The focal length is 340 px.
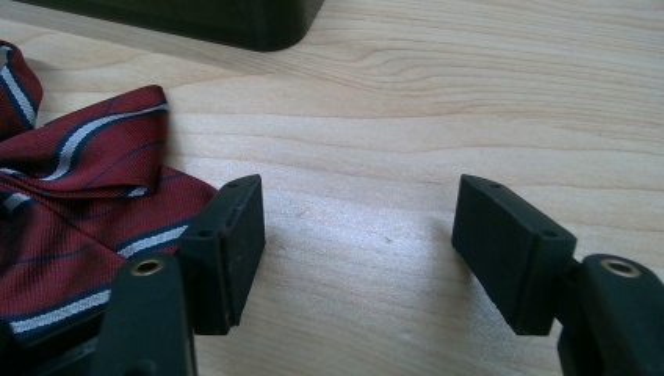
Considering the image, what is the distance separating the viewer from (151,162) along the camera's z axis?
0.108 m

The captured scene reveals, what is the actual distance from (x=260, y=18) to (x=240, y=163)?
0.060 metres

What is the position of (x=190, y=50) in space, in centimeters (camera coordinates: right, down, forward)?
(-6.3, -6.1, 15.0)

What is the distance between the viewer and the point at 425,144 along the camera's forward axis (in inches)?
4.94

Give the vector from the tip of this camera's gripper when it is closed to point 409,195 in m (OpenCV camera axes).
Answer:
(0.018, -0.004, 0.003)

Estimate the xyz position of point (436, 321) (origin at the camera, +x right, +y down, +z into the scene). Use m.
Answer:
(0.030, 0.038, 0.097)

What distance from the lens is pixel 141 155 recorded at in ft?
0.354

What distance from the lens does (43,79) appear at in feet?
0.468

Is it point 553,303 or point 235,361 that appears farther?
point 235,361

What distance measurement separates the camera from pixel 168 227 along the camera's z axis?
0.103 m

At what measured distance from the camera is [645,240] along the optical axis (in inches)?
4.25

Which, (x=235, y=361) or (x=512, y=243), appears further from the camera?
(x=235, y=361)

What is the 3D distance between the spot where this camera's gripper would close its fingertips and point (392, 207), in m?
0.012

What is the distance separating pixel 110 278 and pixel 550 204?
0.140m

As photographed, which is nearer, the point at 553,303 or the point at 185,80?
the point at 553,303

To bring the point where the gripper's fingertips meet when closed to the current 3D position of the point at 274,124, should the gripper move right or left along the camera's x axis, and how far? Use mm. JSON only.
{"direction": "left", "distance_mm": 30}

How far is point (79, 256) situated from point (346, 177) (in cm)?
8.6

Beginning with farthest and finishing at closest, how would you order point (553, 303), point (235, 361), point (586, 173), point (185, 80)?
point (185, 80), point (586, 173), point (235, 361), point (553, 303)

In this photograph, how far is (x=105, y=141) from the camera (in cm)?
10.7

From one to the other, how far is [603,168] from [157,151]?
6.11 inches

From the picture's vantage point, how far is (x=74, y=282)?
0.096 metres

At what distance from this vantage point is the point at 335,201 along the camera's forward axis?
0.115 metres

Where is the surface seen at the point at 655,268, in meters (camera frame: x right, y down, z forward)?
(0.100, 0.025, 0.104)

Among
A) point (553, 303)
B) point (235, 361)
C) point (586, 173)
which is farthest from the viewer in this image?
point (586, 173)

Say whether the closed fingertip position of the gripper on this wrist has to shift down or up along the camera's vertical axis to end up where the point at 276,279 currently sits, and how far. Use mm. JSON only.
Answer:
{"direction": "down", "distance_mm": 21}

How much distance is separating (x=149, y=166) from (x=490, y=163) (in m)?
0.116

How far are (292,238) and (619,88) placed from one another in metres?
0.145
